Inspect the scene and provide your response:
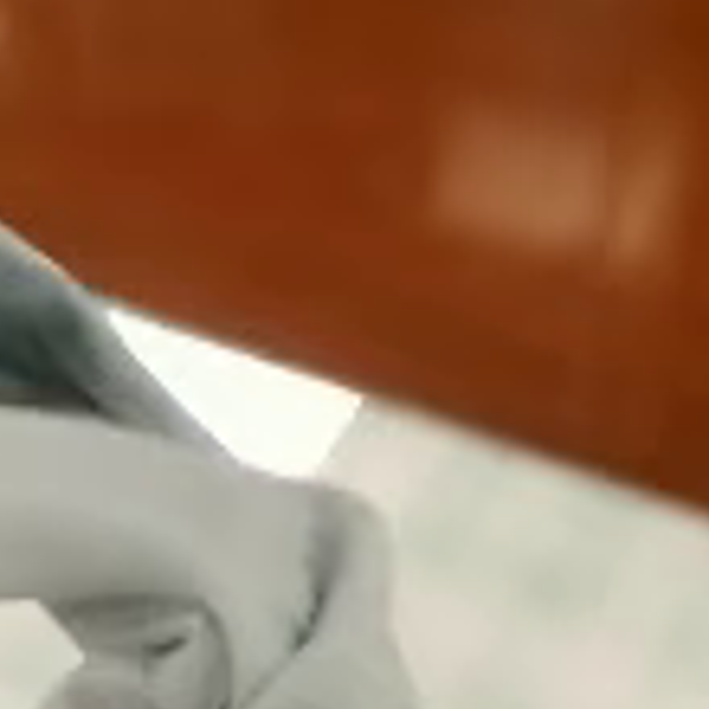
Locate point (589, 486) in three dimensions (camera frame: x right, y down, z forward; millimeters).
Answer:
(130, 74, 834)

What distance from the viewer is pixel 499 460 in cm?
85.0

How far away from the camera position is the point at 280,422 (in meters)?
0.881

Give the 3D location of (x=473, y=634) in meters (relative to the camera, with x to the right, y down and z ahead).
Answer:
(0.063, 0.148, 0.779)

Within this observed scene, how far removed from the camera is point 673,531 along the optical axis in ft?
2.656

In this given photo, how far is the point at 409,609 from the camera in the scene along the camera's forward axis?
0.792 m

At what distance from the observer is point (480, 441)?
859 mm

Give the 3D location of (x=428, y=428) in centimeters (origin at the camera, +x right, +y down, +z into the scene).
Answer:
(4.3, 4.4, 87.0)

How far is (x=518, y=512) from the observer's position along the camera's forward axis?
2.710 feet

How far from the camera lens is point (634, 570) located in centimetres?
79.6

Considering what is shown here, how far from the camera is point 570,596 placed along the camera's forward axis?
789 millimetres

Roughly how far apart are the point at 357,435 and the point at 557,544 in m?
0.136

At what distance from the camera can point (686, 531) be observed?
31.85 inches
